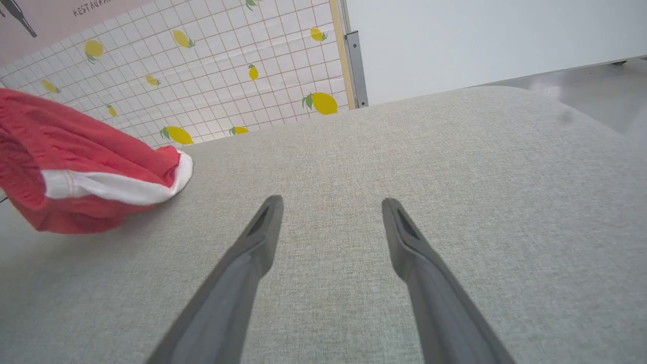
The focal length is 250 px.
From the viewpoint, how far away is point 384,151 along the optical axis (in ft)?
0.866

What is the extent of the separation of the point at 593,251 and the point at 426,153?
140 millimetres

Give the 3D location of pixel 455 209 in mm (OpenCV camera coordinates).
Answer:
(100, 21, 189)

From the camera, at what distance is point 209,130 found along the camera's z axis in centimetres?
85.0

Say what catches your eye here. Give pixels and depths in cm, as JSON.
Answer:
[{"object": "lemon-printed tiled panel", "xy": [202, 75], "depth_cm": 73.7}]

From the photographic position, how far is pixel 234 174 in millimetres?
287

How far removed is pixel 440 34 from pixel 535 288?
0.866 meters

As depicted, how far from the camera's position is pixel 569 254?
5.85 inches

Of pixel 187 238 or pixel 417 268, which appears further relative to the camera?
pixel 187 238

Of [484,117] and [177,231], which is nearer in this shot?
[177,231]

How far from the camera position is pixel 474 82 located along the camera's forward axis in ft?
2.791

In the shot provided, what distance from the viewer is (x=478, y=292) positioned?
14.1 cm

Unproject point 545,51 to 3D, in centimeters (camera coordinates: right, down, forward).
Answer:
(72.6, -42.5, 78.8)

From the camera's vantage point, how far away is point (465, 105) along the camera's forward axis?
31.4 centimetres

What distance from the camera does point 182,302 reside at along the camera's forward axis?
0.568 ft

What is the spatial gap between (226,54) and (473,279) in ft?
2.563

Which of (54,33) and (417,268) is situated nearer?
(417,268)

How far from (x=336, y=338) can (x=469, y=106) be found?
30.6cm
